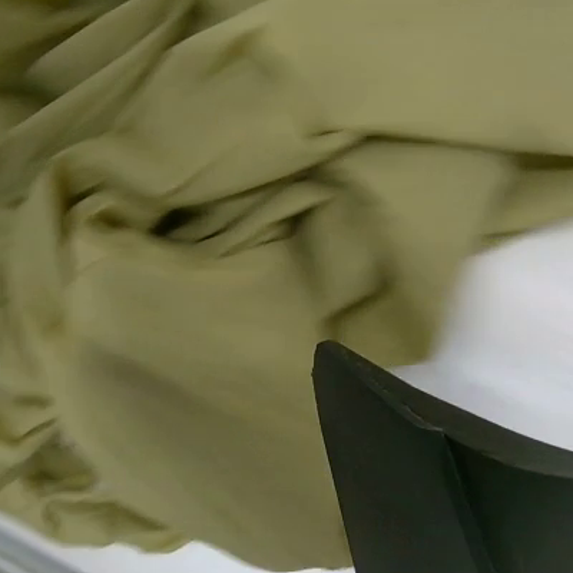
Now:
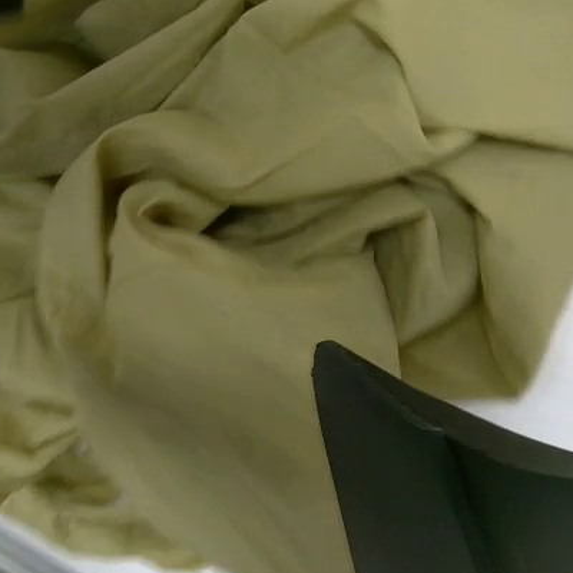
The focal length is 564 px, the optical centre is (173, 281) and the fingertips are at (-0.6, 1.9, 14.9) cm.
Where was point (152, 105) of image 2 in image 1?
[98, 132]
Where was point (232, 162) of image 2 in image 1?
[163, 172]
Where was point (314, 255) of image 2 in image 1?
[240, 247]
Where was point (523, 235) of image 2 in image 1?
[412, 216]
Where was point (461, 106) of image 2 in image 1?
[349, 110]
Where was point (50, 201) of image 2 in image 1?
[17, 217]
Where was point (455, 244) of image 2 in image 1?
[357, 229]
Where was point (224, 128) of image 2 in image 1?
[155, 145]
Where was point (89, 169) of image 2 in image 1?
[46, 187]
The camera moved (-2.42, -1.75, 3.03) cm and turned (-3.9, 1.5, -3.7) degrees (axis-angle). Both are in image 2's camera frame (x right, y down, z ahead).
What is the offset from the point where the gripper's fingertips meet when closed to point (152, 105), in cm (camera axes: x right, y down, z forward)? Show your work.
Match in image 1: (98, 132)
Lens distortion: small
Without the rotation = (98, 132) rotated by (3.9, -1.5, 3.7) degrees = (92, 84)
Disparity in x = 92 - 152 = -60 px
Pixels from centre = 92 - 173 = -81 px
Depth = (focal length × move right - pixels from centre × move ahead) / disparity = (564 × (-2.42) - (-81) × 3.03) / (-60) = (-1364.88 - (-245.43)) / (-60) = -1119.45 / (-60) = 18.7 cm
Right of the camera = (x - centre x) × depth / focal length = (152 - 173) × 18.7 / 564 = -0.7 cm
Down from the camera = (y - centre y) × depth / focal length = (105 - 281) × 18.7 / 564 = -5.8 cm
From the fingertips = (right, down, depth) - fingertips = (-0.7, -5.8, 18.7) - (-0.6, 1.9, 14.9) = (-0.1, -7.7, 3.8) cm
Between the fingers? no
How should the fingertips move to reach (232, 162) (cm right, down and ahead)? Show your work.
Match in image 1: (163, 172)
Lens distortion: small
Without the rotation = (163, 172) rotated by (3.9, -1.5, 3.7) degrees = (156, 131)
Disparity in x = 156 - 232 = -76 px
Pixels from centre = 156 - 173 = -17 px
Depth = (focal length × move right - pixels from centre × move ahead) / disparity = (564 × (-2.42) - (-17) × 3.03) / (-76) = (-1364.88 - (-51.51)) / (-76) = -1313.37 / (-76) = 17.3 cm
Right of the camera = (x - centre x) × depth / focal length = (232 - 173) × 17.3 / 564 = 1.8 cm
Down from the camera = (y - centre y) × depth / focal length = (162 - 281) × 17.3 / 564 = -3.7 cm
From the fingertips = (right, down, depth) - fingertips = (1.8, -3.7, 17.3) - (-0.6, 1.9, 14.9) = (2.4, -5.6, 2.4) cm
Between the fingers? no
